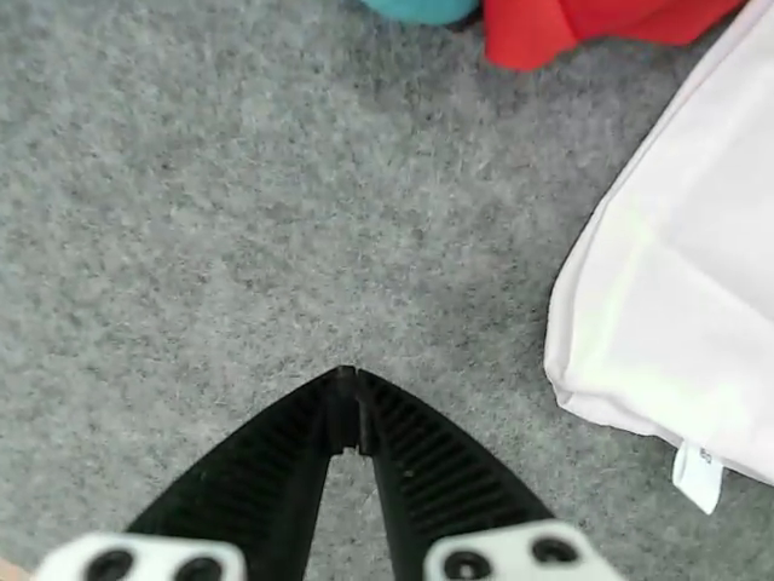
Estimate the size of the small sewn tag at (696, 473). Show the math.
Actual size ≈ 1.7 cm
Edge pixels: (675, 455), (720, 494)
Size in the image = √((720 − 675)² + (494 − 455)²) = 60 px
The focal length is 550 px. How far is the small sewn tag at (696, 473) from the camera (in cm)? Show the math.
Distance = focal length × actual size ÷ size in the image = 550 × 1.7 ÷ 60 = 15.6 cm
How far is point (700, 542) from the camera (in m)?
0.19
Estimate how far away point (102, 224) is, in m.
0.15
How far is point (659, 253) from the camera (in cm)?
14.5
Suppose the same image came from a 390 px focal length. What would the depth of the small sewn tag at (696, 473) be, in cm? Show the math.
Distance = focal length × actual size ÷ size in the image = 390 × 1.7 ÷ 60 = 11.1 cm
